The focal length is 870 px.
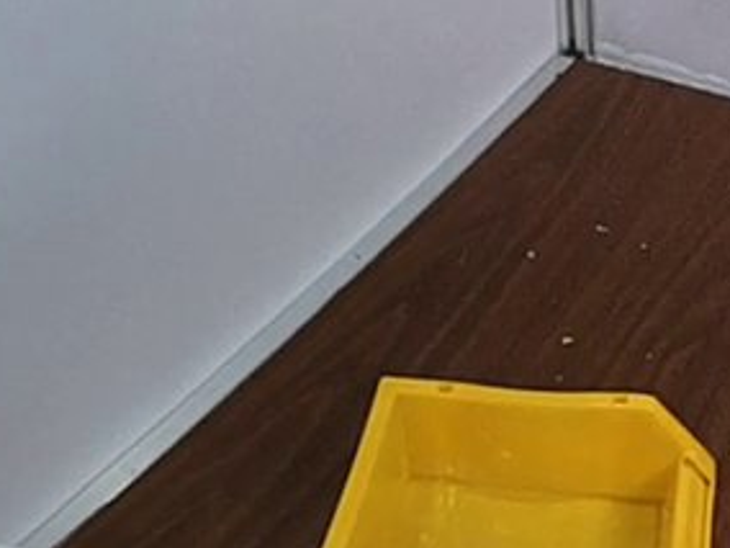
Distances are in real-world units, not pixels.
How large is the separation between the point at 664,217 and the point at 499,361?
7.25 inches

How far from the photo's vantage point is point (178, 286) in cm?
53.8

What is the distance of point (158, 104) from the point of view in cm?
47.7

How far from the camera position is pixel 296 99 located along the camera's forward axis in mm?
566

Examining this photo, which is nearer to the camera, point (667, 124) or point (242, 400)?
point (242, 400)

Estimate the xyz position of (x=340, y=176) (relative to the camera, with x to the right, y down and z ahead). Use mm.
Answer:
(-18, -71, 630)

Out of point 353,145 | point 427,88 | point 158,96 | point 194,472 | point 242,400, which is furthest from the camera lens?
point 427,88

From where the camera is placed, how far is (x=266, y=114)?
0.550m

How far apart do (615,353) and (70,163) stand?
34.9cm

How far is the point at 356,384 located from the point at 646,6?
49.0cm

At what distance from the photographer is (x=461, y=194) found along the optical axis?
2.235 feet

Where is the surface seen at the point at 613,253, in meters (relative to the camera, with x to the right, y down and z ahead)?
(0.177, -0.013, 0.603)

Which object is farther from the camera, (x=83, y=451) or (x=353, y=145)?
(x=353, y=145)

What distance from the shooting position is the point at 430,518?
1.529 feet

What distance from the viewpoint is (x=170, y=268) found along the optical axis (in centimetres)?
52.8

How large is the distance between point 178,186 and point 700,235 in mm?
369

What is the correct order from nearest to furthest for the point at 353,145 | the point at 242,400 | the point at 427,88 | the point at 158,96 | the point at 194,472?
the point at 158,96
the point at 194,472
the point at 242,400
the point at 353,145
the point at 427,88

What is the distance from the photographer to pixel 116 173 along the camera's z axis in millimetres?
471

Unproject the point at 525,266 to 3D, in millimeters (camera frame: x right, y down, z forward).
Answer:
(114, -5, 610)

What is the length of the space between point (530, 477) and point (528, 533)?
3.1cm

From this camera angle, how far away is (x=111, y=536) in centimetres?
48.7

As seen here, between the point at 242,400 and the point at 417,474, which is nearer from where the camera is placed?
the point at 417,474

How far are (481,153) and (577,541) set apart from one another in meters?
0.367
